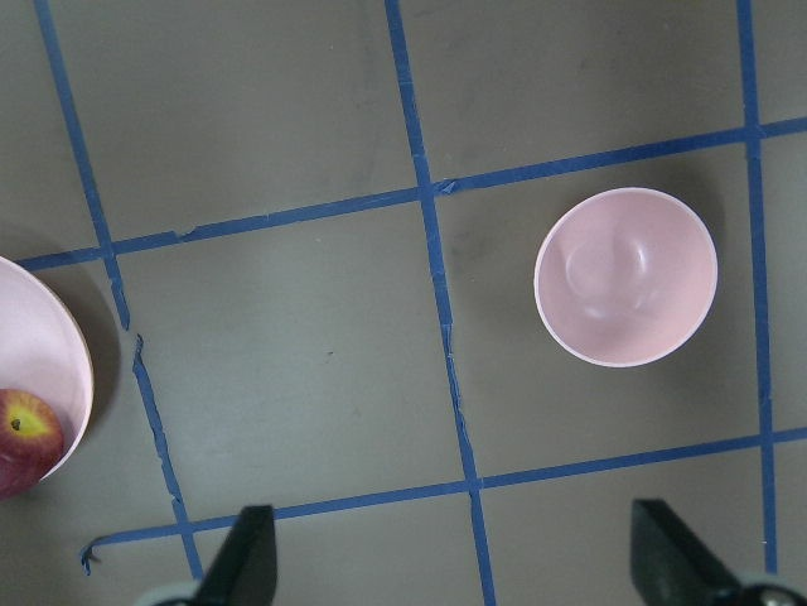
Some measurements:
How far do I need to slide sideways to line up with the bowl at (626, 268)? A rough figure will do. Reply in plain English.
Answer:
Seen from the wrist camera, the bowl at (626, 268) is offset from the fingertips by 147 millimeters to the right.
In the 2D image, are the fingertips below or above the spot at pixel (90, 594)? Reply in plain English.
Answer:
The fingertips appear above the spot at pixel (90, 594) in the 2D image.
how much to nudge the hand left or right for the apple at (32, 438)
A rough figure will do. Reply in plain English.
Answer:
The lateral shift required before the jaws line up with the apple at (32, 438) is 287 millimeters to the left.
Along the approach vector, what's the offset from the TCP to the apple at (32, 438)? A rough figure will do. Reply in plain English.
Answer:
The along-axis distance from the fingertips to the apple at (32, 438) works out to 255 millimeters.
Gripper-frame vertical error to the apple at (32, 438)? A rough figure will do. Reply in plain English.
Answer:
The TCP, moving up or down in the gripper's own frame to center on the apple at (32, 438), needs to go 67 millimeters down.
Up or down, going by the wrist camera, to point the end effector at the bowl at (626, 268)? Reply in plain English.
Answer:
Judging by the wrist camera, the tool tip reaches alignment with the bowl at (626, 268) by moving up.
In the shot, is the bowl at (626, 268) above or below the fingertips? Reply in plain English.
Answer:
The bowl at (626, 268) appears above the fingertips in the shot.
